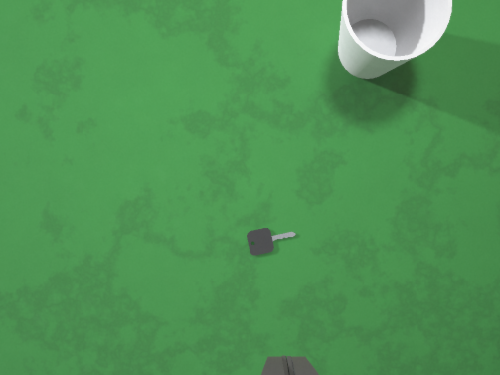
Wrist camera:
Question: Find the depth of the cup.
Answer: Approx. 13.8 in.

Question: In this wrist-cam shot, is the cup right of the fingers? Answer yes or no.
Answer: Yes.

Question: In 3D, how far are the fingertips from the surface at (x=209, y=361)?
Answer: Approx. 10.8 in.

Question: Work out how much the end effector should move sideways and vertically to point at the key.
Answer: 0.3 in to the left, 0.5 in up.

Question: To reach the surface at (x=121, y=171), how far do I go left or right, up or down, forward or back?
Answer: 6.1 in to the left, 3.3 in up, 9.7 in forward.

